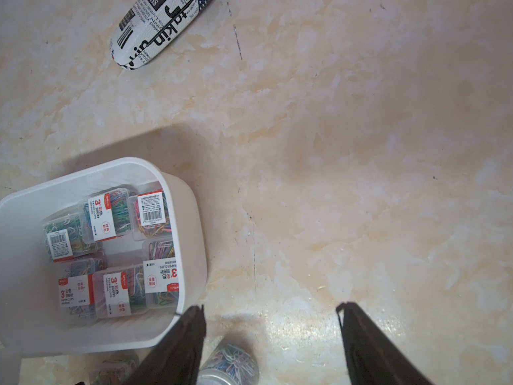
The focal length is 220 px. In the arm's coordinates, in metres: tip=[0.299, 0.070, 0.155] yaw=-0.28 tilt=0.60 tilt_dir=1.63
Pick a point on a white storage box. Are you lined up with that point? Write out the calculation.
White storage box: at (32, 330)
Where the gripper would land if lowered vertically: (302, 262)
Gap right in the image ≈ -0.319 m
Gap up in the image ≈ -0.082 m
Image right, in the arm's axes = (cos(yaw), sin(yaw)) = (cos(-0.28), sin(-0.28)) = (0.961, -0.276)
Image up, in the arm's axes = (-sin(yaw), cos(yaw)) = (0.276, 0.961)
Move = gap right * image right + gap up * image up = -0.319 * (0.961, -0.276) + (-0.082) * (0.276, 0.961) = (-0.329, 0.009) m
New position = tip + move = (0.299, 0.070) + (-0.329, 0.009) = (-0.030, 0.079) m
Length of the move = sqrt((-0.329)^2 + 0.009^2) = 0.329 m
Lined up (within 0.02 m)? 0.329 >= 0.02, so no
